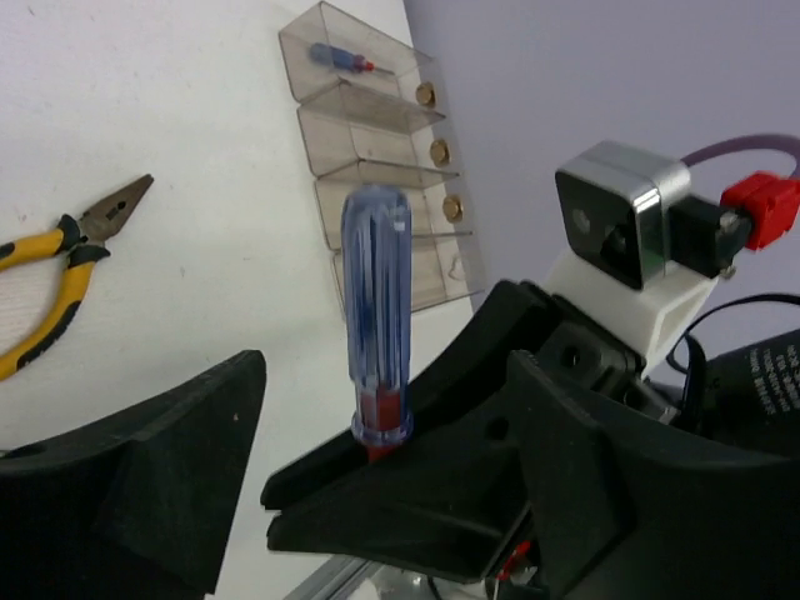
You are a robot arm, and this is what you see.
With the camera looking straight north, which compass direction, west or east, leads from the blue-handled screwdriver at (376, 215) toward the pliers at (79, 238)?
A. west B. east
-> A
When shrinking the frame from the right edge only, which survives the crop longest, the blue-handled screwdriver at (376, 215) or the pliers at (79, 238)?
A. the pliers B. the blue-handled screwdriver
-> A
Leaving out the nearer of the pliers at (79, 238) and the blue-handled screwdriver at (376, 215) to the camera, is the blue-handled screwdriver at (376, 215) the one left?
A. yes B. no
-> B
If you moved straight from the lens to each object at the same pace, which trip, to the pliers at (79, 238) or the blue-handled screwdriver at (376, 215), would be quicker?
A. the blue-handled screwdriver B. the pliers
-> A
